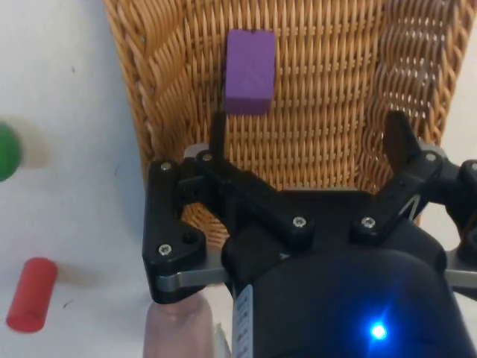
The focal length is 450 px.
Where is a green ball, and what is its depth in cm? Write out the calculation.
Position in the image: (10, 148)
Edges: (10, 127), (10, 176)
Span in the image = 176 - 127 = 49 px
Actual span ≈ 3.4 cm
Depth = focal length * actual span / span in the image = 450 * 3.4 / 49 = 31.2 cm
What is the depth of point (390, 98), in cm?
31.8
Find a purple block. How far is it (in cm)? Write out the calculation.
Position in the image: (250, 48)
Edges: (248, 114), (251, 31)
Span in the image = sqrt((251 - 248)^2 + (114 - 31)^2) = 83 px
Actual span ≈ 5.6 cm
Depth = focal length * actual span / span in the image = 450 * 5.6 / 83 = 30.4 cm
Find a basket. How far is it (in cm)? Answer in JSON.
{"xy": [356, 60], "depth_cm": 31.5}
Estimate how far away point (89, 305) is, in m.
0.457
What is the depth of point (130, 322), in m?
0.481
